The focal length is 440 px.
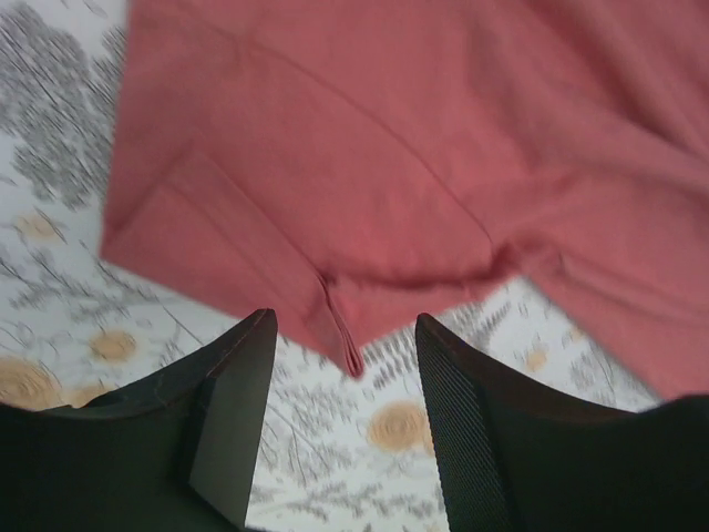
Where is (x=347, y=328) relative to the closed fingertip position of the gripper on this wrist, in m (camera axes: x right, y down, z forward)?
(0.002, 0.014, 0.087)

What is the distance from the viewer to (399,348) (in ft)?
0.828

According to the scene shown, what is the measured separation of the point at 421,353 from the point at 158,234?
0.131 meters

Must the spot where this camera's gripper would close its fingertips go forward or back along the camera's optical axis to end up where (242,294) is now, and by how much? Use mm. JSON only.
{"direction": "forward", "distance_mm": 69}

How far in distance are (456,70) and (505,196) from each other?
6.8 cm

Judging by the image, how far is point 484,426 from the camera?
0.245ft

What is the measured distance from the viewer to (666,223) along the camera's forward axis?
24.9 cm

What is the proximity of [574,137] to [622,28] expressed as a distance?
51mm

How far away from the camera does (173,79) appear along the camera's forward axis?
0.175 meters

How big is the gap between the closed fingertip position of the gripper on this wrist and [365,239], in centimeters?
7.7

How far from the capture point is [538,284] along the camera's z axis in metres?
0.250

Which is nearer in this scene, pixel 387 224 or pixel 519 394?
pixel 519 394

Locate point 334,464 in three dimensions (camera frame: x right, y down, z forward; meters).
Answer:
(-0.008, 0.126, 0.281)

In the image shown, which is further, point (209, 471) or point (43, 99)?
point (43, 99)

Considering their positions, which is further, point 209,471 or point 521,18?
point 521,18

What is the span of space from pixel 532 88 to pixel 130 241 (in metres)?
0.199

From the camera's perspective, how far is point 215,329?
0.226 meters

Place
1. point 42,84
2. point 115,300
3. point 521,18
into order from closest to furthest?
1. point 42,84
2. point 521,18
3. point 115,300

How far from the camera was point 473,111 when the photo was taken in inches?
7.96

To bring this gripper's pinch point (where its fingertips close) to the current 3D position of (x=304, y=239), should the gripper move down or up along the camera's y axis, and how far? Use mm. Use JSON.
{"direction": "up", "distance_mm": 33}

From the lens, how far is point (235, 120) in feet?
0.603

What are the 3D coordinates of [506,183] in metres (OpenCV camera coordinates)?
(0.082, -0.044, 0.220)

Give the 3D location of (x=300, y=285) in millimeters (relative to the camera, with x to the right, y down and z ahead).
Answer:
(-23, 8, 220)

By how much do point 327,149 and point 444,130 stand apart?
0.056 m

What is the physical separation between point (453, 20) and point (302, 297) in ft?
0.474

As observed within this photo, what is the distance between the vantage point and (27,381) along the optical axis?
0.219 m

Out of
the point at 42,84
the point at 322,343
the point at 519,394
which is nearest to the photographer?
the point at 519,394
